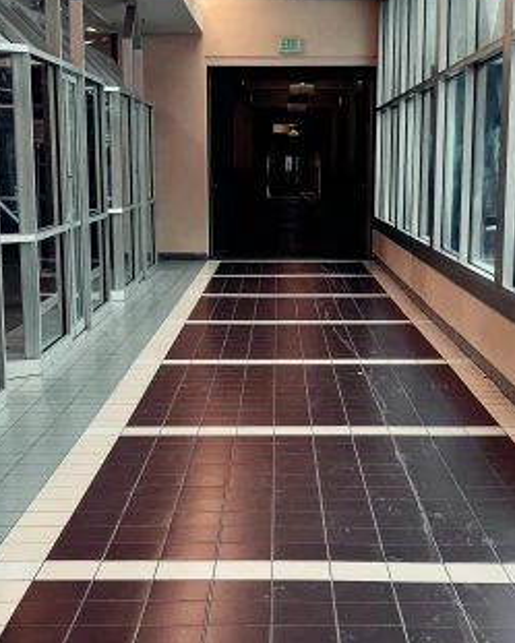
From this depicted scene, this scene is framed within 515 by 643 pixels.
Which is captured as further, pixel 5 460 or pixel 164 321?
pixel 164 321

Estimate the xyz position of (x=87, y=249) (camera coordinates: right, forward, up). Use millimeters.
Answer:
(-1464, 9209, 622)

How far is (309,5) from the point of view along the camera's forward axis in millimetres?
15215

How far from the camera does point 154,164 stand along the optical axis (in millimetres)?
15049

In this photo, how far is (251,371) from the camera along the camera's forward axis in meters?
7.50

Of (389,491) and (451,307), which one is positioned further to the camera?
(451,307)

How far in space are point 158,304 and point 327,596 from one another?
7.57 m

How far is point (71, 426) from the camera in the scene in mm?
5966

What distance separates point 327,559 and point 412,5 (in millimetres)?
9004

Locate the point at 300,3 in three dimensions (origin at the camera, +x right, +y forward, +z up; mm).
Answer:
(614, 15215, 4506)

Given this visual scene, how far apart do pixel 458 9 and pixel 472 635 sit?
6842mm

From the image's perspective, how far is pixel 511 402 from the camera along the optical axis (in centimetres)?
649

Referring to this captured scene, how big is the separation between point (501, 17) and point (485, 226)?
164 cm

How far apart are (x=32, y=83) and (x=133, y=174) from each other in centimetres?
499

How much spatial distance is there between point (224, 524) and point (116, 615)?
930 millimetres

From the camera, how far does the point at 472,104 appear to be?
8.08 metres

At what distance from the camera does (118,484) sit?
488cm

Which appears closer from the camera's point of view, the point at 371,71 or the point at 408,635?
the point at 408,635

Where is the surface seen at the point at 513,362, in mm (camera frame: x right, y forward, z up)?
(1552, 6464, -252)

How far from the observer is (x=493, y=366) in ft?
23.2

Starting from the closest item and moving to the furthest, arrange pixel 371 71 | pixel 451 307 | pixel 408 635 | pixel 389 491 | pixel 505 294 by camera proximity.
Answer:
pixel 408 635
pixel 389 491
pixel 505 294
pixel 451 307
pixel 371 71

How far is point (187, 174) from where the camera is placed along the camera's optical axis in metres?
15.5

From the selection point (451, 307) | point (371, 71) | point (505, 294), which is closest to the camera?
point (505, 294)
